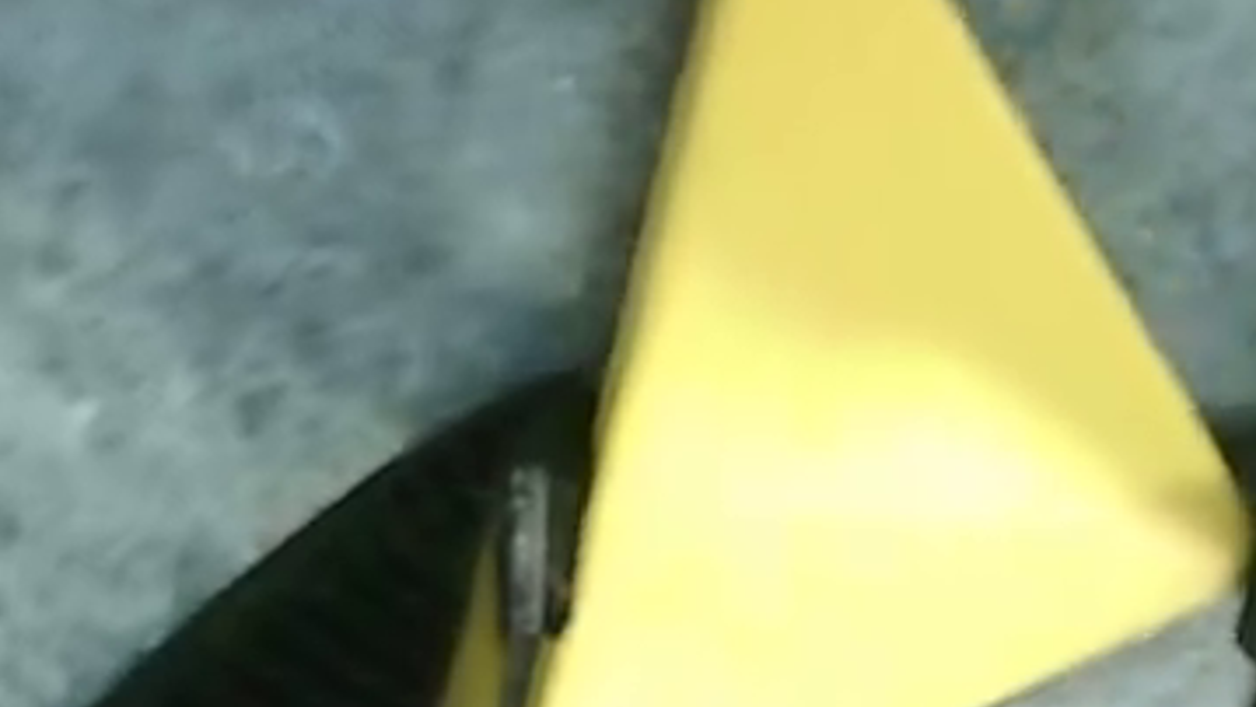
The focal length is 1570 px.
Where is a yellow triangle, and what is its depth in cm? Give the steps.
Pixel: (911, 477)
Endpoints: (619, 333), (1226, 472)
Span in pixels = sqrt((1226 - 619)^2 + (472 - 333)^2) = 623 px
Actual span ≈ 4.3 cm
Distance from the camera = focal length * actual span / span in pixels = 1570 * 4.3 / 623 = 10.8 cm
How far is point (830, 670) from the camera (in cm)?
11.3
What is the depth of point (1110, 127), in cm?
10.6
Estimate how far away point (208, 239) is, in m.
0.111
